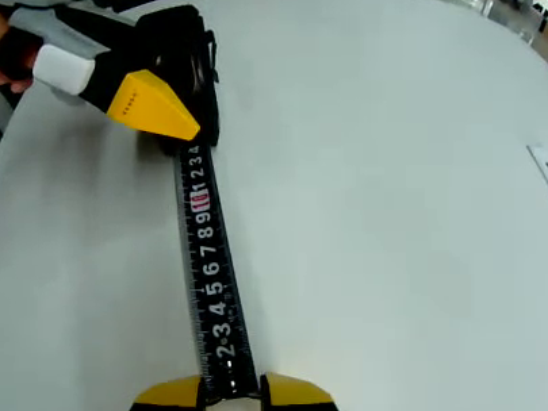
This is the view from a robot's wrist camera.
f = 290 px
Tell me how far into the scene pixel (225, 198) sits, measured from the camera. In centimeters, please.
17.1 centimeters
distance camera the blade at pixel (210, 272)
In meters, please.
0.120 meters
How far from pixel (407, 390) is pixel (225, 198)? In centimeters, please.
15.4 centimeters
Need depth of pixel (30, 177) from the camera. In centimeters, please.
18.3 centimeters
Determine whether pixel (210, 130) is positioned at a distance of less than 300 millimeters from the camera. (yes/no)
yes
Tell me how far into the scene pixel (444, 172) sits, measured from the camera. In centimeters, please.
18.9 centimeters
